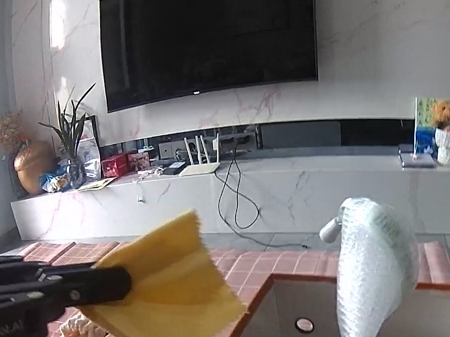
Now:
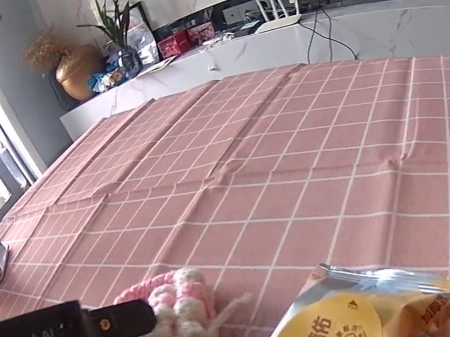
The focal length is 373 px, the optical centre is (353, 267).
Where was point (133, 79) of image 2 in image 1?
[75, 190]
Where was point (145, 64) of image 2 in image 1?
[88, 177]
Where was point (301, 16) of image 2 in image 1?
[220, 164]
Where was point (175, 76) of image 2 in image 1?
[110, 198]
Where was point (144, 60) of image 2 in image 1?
[88, 173]
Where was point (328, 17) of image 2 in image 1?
[239, 171]
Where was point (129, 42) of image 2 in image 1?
[78, 152]
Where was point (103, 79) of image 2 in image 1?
[52, 181]
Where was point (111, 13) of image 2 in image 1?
[69, 118]
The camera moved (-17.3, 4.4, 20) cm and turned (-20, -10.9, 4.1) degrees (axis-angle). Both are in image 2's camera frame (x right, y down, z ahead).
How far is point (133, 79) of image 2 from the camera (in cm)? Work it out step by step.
In image 1: (75, 190)
Lens distortion: too large to triangulate
Depth by eye ≈ 146.4 cm
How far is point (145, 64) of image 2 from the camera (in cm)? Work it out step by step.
In image 1: (88, 177)
Lens distortion: too large to triangulate
Depth by eye ≈ 155.1 cm
